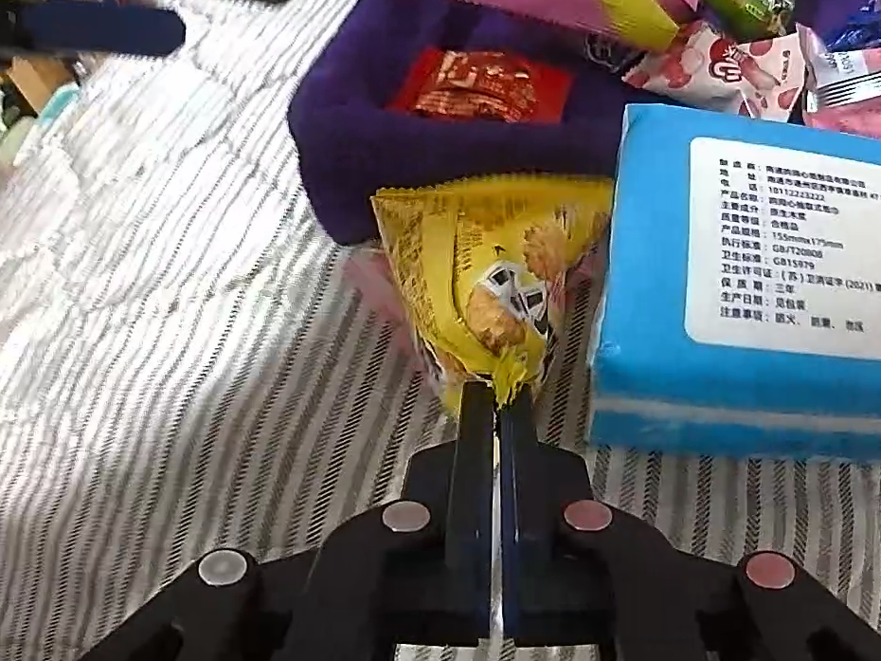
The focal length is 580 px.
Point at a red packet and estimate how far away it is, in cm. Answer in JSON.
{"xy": [480, 84], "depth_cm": 22.6}
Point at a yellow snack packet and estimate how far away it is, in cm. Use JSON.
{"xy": [494, 269], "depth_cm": 15.2}
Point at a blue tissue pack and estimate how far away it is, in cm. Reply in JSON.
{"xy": [836, 288], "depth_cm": 12.4}
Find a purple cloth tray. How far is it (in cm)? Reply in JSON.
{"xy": [343, 137], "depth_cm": 20.4}
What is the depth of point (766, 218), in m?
0.14
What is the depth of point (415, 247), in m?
0.16
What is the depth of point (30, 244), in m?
0.25
